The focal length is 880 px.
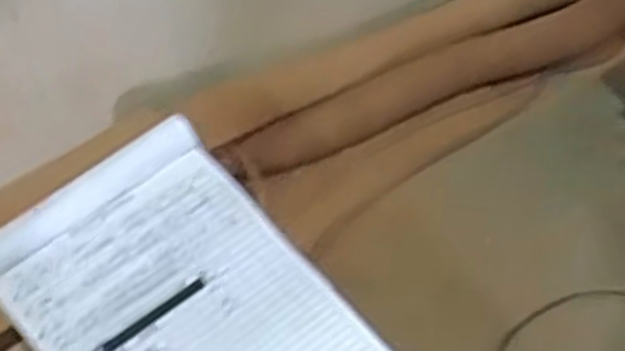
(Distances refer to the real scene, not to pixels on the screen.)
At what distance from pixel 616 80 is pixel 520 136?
0.379m

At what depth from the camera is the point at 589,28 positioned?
211.1 cm

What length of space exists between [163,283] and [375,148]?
1251 millimetres

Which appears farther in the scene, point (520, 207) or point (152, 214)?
point (520, 207)

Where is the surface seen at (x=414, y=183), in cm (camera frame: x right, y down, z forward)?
(21.2, 1.6, 183.4)

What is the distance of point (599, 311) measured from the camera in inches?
68.42

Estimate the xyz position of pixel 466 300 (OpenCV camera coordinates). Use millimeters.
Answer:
(306, 248, 1725)

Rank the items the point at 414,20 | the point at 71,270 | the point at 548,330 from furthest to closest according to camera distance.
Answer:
1. the point at 414,20
2. the point at 548,330
3. the point at 71,270

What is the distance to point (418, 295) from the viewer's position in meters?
1.718

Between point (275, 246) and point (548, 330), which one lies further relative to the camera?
point (548, 330)

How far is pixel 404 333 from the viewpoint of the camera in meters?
1.667

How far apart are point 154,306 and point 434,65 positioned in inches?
54.84

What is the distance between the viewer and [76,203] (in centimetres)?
74.9

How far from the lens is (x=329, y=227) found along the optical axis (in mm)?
1883

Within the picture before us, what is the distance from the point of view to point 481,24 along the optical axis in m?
2.093

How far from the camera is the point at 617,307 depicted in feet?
5.722

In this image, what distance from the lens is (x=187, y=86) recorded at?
1825mm

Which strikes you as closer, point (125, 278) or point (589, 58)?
point (125, 278)

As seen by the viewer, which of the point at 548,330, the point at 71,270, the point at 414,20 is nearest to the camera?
the point at 71,270

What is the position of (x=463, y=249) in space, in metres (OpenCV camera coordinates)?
(0.309, 0.151, 1.782)

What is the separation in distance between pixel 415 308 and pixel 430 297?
40 millimetres

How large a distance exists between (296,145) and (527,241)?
52.2 centimetres

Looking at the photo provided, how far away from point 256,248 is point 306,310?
71 mm
